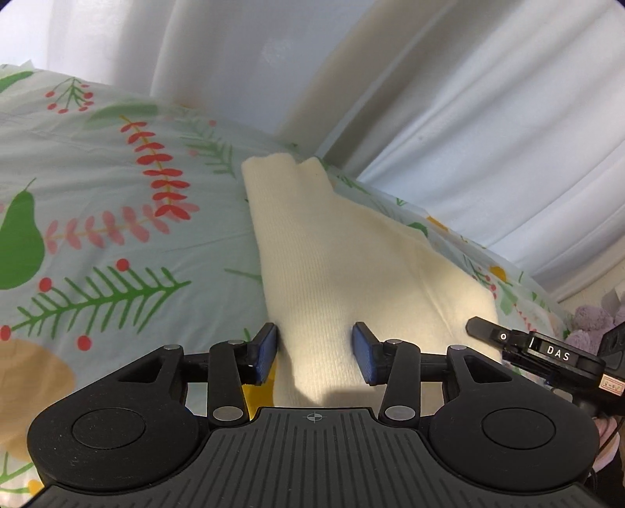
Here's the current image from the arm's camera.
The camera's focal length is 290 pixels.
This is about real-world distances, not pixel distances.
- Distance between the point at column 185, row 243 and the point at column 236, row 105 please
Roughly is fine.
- About 200 millimetres.
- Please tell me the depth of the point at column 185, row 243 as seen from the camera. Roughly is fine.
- About 207 millimetres.
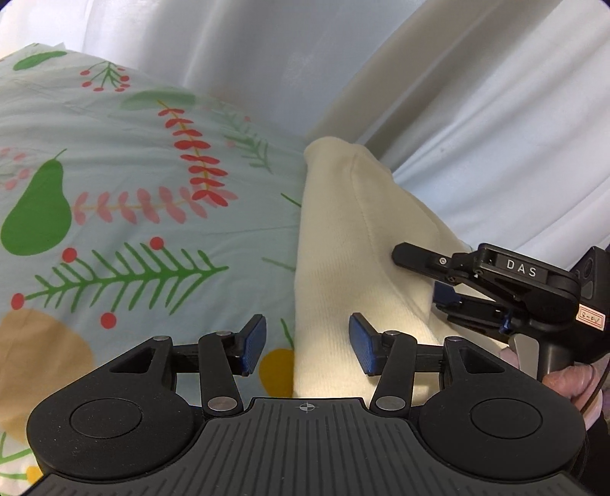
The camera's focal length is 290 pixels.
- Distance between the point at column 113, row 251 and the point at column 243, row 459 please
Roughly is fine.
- About 158 millimetres.
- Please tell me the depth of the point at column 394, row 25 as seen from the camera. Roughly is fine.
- About 222 millimetres.
